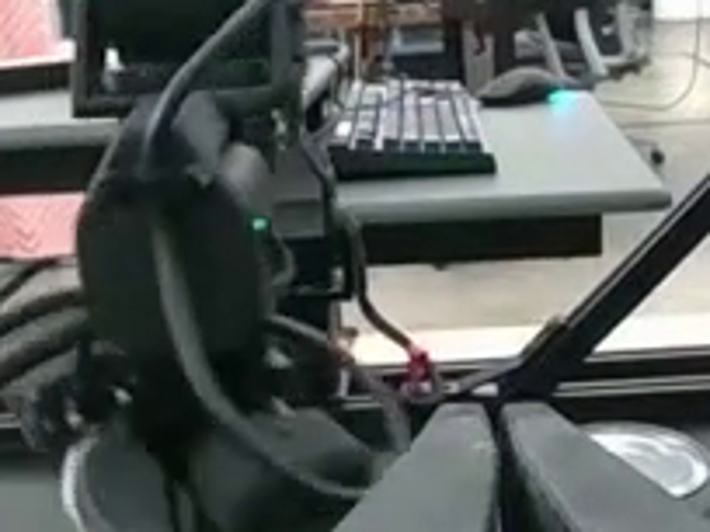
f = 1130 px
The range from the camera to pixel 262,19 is 40.1 centimeters.
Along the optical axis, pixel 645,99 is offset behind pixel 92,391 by 412.6 centimeters.
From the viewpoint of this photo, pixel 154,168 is 35.3 centimeters away.
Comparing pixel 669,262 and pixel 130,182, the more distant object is pixel 669,262.
